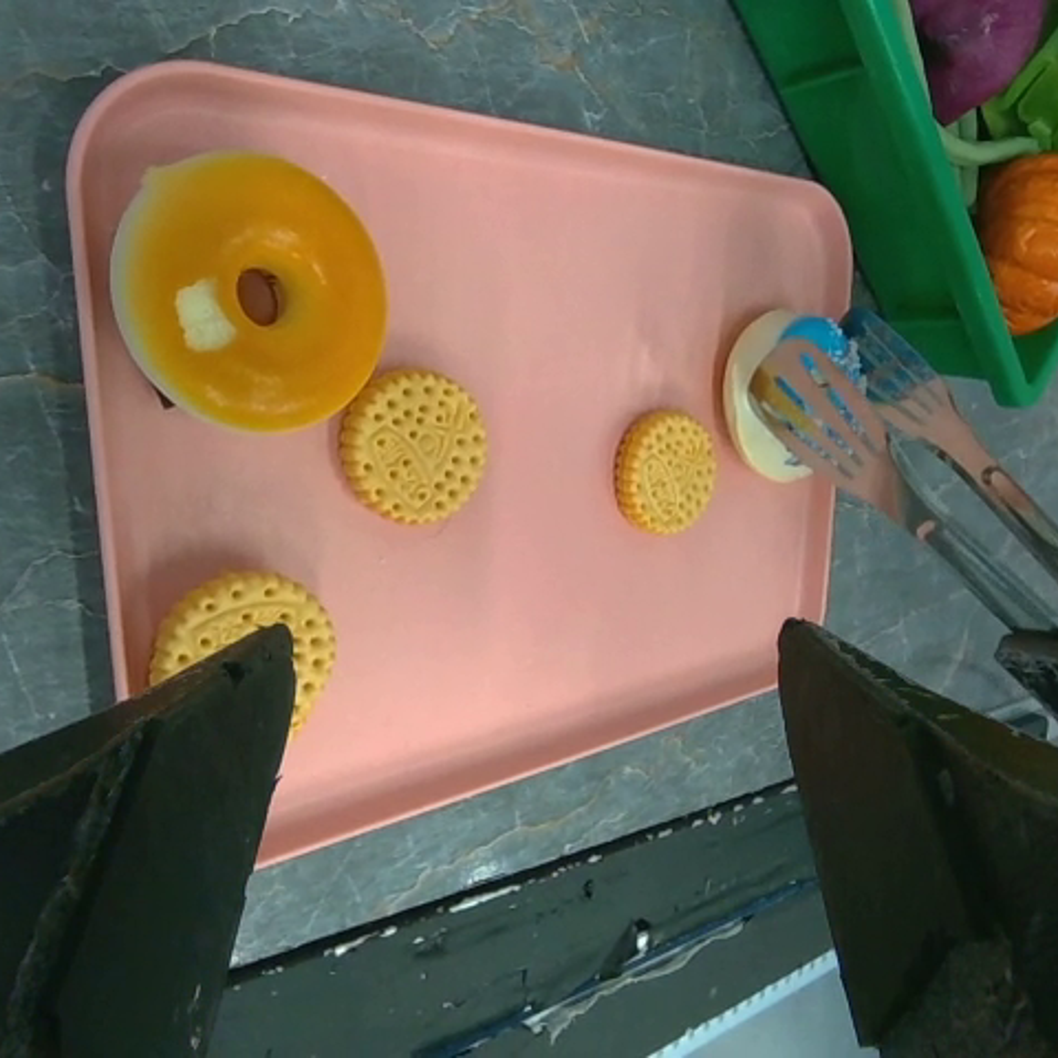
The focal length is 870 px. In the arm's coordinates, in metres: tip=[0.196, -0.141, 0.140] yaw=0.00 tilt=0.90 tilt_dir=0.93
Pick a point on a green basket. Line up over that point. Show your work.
Green basket: at (836, 60)
Spot straight below the gripper: (267, 534)
Offset right in the picture ≈ 0.206 m
Offset up in the picture ≈ 0.158 m
Picture right, in the arm's axes = (cos(yaw), sin(yaw)) = (cos(0.00), sin(0.00)) = (1.000, 0.000)
Picture up, in the arm's axes = (-sin(yaw), cos(yaw)) = (0.000, 1.000)
Move = offset right × picture right + offset up × picture up = 0.206 × (1.000, 0.000) + 0.158 × (0.000, 1.000) = (0.206, 0.158) m
New position = tip + move = (0.196, -0.141) + (0.206, 0.158) = (0.402, 0.017) m
Distance to move = √(0.206² + 0.158²) = 0.260 m
Lined up before the move (within 0.02 m)? 0.260 ≥ 0.02, so no
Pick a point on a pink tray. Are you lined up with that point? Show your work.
Pink tray: at (578, 276)
Spot straight below the gripper: (267, 534)
Offset right in the picture ≈ 0.114 m
Offset up in the picture ≈ 0.079 m
Picture right, in the arm's axes = (cos(yaw), sin(yaw)) = (cos(0.00), sin(0.00)) = (1.000, 0.000)
Picture up, in the arm's axes = (-sin(yaw), cos(yaw)) = (0.000, 1.000)
Move = offset right × picture right + offset up × picture up = 0.114 × (1.000, 0.000) + 0.079 × (0.000, 1.000) = (0.114, 0.079) m
New position = tip + move = (0.196, -0.141) + (0.114, 0.079) = (0.310, -0.062) m
Distance to move = √(0.114² + 0.079²) = 0.139 m
Lined up (within 0.02 m)? 0.139 ≥ 0.02, so no
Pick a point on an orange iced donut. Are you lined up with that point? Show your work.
Orange iced donut: at (245, 265)
Spot straight below the gripper: (267, 534)
Offset right in the picture ≈ -0.012 m
Offset up in the picture ≈ 0.072 m
Picture right, in the arm's axes = (cos(yaw), sin(yaw)) = (cos(0.00), sin(0.00)) = (1.000, 0.000)
Picture up, in the arm's axes = (-sin(yaw), cos(yaw)) = (0.000, 1.000)
Move = offset right × picture right + offset up × picture up = -0.012 × (1.000, 0.000) + 0.072 × (0.000, 1.000) = (-0.012, 0.072) m
New position = tip + move = (0.196, -0.141) + (-0.012, 0.072) = (0.184, -0.069) m
Distance to move = √((-0.012)² + 0.072²) = 0.073 m
Lined up (within 0.02 m)? 0.073 ≥ 0.02, so no
